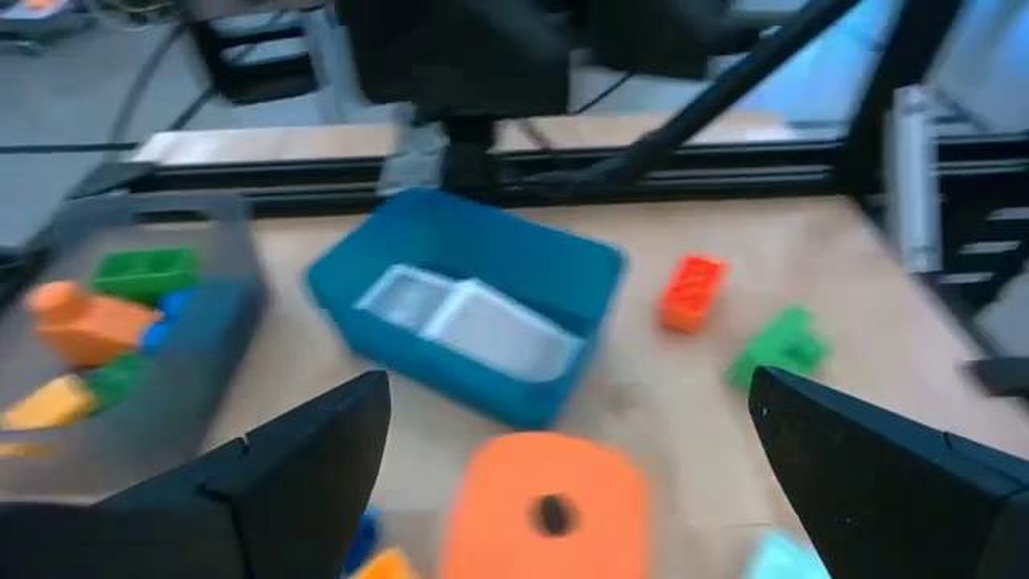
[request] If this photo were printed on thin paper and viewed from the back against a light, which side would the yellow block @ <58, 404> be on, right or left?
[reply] right
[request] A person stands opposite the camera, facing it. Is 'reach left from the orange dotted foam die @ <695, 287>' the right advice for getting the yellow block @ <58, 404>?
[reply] no
